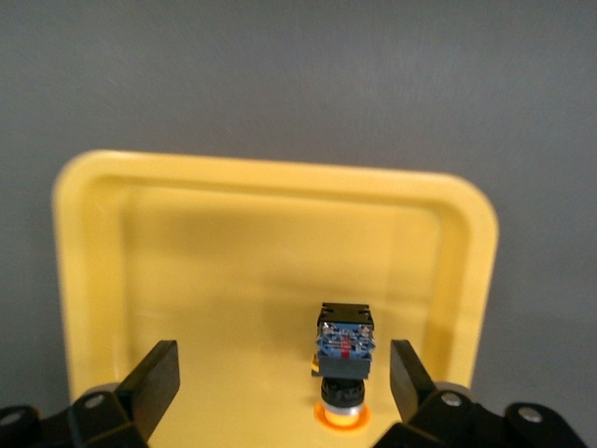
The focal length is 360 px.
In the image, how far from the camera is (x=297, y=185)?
20.8 cm

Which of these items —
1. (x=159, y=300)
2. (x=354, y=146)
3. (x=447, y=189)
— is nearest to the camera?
(x=447, y=189)

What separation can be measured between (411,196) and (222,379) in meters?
0.188

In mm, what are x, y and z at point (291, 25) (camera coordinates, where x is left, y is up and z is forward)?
(6, 118, 213)

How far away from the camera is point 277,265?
24.3cm

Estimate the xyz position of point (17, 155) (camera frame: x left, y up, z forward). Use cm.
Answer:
(19.7, 4.9, 24.8)

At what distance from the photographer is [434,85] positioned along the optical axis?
8.32 inches

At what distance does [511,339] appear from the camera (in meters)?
0.239

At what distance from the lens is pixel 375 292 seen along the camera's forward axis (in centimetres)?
24.1

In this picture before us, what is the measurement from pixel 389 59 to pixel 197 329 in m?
0.219

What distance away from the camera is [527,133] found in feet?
0.694

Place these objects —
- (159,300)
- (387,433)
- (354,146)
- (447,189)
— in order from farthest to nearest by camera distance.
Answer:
1. (159,300)
2. (354,146)
3. (447,189)
4. (387,433)

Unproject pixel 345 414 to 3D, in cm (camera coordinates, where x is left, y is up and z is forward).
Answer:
(-2.8, -12.0, 22.7)

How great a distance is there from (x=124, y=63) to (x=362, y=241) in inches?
7.46

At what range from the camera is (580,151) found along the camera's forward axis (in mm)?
211

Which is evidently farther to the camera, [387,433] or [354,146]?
[354,146]

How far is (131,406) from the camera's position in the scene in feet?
0.371

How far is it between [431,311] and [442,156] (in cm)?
10.1

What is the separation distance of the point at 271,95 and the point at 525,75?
0.486 ft

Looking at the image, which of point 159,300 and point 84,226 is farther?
point 159,300

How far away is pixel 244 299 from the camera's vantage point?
0.822ft

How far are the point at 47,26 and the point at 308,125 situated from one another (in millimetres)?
178

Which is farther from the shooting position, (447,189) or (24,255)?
(24,255)
